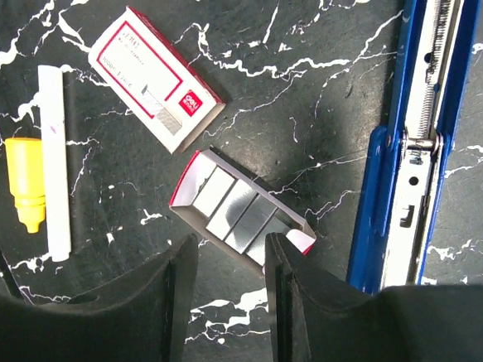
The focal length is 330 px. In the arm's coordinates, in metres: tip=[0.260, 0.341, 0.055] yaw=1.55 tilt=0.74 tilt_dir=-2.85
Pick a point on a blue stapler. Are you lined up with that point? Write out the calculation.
Blue stapler: at (409, 149)
Going straight down, the gripper lands at: (247, 223)
Offset right in the image: about 0.074 m
Offset up in the image: about 0.042 m
Image right, in the arm's axes = (cos(yaw), sin(yaw)) = (cos(1.55), sin(1.55)) = (0.021, 1.000)
Image up, in the arm's axes = (-sin(yaw), cos(yaw)) = (-1.000, 0.021)
Move = offset right * image right + offset up * image up = 0.074 * (0.021, 1.000) + 0.042 * (-1.000, 0.021) = (-0.040, 0.075) m
Goal = tip + move = (0.260, 0.341) + (-0.040, 0.075) = (0.220, 0.416) m
Length of the move = sqrt((-0.040)^2 + 0.075^2) = 0.085 m
Lined up (within 0.02 m)? 0.085 >= 0.02, so no
